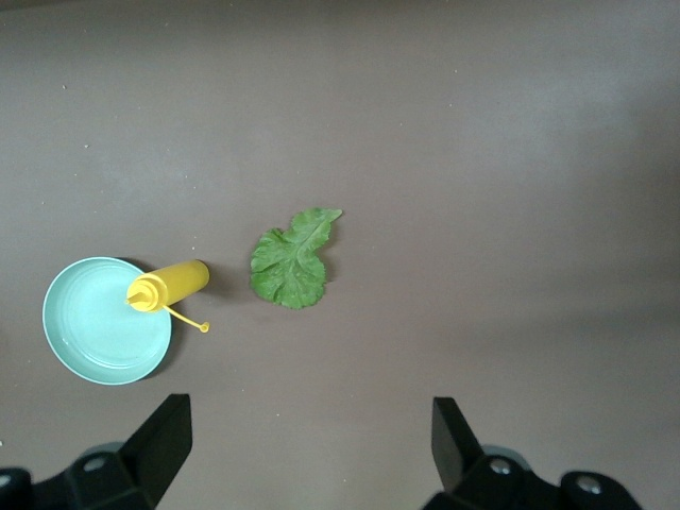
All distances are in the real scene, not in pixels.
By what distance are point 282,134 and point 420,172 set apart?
0.204 metres

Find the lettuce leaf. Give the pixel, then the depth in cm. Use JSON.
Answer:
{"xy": [292, 259], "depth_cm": 59.6}

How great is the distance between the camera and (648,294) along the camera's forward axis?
58.6 cm

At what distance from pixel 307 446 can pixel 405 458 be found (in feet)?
0.507

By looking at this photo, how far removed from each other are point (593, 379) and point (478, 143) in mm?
389

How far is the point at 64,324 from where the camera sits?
630 millimetres

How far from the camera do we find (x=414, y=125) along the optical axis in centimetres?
57.6

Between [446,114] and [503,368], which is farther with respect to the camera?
[503,368]

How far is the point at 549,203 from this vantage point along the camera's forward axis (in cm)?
57.8

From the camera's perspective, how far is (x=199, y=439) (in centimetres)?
65.8

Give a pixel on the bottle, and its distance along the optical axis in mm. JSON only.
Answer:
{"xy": [167, 284], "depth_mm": 489}

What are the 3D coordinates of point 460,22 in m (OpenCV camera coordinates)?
(0.161, -0.318, 0.555)

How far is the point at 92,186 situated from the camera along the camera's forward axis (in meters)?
0.613

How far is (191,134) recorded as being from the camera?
1.950 ft

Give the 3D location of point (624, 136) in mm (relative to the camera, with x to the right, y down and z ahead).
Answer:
(388, -166, 562)

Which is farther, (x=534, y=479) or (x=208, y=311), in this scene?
(x=208, y=311)

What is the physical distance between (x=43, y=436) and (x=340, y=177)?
0.644m

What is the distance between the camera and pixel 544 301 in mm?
596
